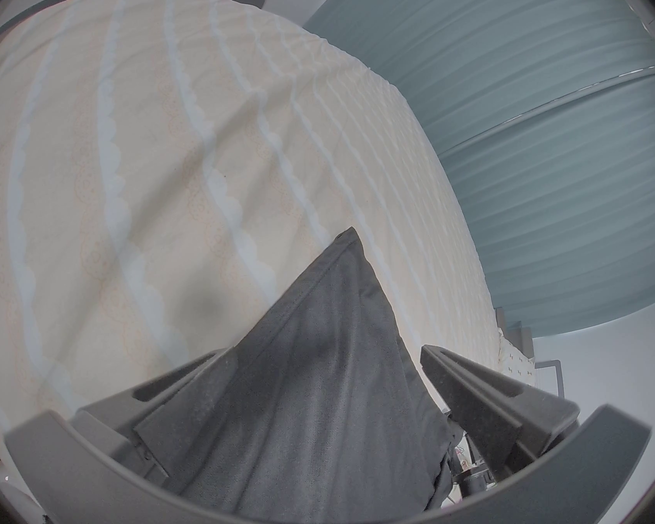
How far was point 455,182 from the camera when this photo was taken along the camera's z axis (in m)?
1.161

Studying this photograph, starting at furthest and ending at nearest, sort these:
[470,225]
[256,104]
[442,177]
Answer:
[470,225], [442,177], [256,104]

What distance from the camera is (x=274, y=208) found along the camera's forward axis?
0.552 feet

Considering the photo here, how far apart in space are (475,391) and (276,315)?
0.417 ft

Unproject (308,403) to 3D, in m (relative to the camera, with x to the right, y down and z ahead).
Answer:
(-0.015, 0.112, 0.140)

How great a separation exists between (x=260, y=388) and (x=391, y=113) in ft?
2.492

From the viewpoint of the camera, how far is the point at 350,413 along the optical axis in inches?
6.33

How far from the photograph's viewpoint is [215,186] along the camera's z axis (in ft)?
0.443

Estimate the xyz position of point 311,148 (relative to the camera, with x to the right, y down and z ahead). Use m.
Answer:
(-0.019, -0.136, 0.220)

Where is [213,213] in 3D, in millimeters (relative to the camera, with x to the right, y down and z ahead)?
(-83, -34, 131)

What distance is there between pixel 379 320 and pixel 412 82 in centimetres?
158.9

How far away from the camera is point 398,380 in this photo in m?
0.210

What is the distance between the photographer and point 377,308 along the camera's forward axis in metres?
0.219

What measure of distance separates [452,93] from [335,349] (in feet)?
5.129

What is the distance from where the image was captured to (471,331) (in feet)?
1.746

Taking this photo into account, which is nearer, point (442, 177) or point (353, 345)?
point (353, 345)

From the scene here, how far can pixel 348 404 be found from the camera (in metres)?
0.162

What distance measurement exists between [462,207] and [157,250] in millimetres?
1562

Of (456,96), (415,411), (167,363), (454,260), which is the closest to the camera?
(167,363)

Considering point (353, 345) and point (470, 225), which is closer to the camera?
point (353, 345)

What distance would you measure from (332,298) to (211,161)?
15.4 centimetres

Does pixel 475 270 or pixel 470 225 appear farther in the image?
pixel 470 225

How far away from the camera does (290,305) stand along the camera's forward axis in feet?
0.501
